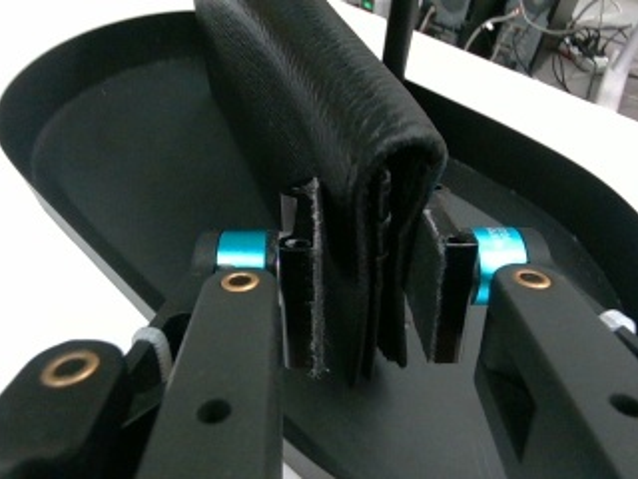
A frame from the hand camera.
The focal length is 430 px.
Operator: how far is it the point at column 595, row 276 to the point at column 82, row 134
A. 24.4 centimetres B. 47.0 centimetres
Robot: A
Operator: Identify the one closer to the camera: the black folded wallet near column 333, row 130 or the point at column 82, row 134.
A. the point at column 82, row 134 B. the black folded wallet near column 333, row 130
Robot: B
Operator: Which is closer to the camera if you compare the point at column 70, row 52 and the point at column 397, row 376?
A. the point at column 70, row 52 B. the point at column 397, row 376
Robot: B
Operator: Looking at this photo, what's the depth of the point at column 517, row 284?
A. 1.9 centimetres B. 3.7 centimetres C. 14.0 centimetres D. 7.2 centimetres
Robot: D
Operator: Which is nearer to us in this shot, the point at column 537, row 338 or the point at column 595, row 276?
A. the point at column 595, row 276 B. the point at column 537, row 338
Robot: B
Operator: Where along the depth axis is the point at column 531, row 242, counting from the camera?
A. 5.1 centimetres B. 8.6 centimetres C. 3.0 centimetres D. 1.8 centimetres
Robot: B
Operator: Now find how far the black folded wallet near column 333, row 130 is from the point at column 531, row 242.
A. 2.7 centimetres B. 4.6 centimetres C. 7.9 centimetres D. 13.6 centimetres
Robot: B
